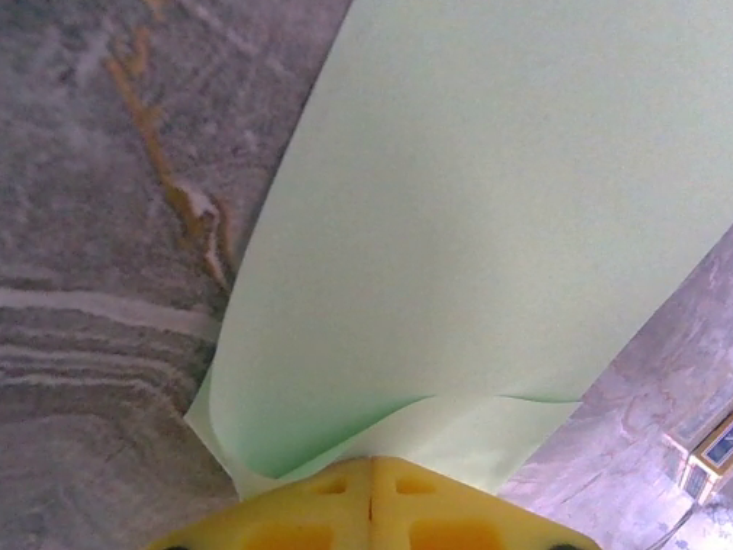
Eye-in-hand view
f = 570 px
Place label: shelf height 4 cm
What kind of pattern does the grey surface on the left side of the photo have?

marble-like veins and streaks

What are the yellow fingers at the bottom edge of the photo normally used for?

gripping and holding objects

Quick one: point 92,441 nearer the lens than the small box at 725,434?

Yes.

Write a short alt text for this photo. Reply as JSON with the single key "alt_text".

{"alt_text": "Yellow gripper fingers at the edge of a folded pale green sheet lying on a grey marbled surface"}

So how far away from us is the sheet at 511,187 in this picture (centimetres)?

7.3 cm.

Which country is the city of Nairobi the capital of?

Nairobi is the capital of Kenya.

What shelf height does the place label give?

4 cm

